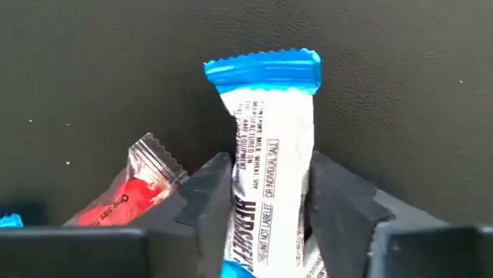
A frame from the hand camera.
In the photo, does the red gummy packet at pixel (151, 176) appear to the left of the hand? yes
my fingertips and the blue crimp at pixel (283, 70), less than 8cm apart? yes
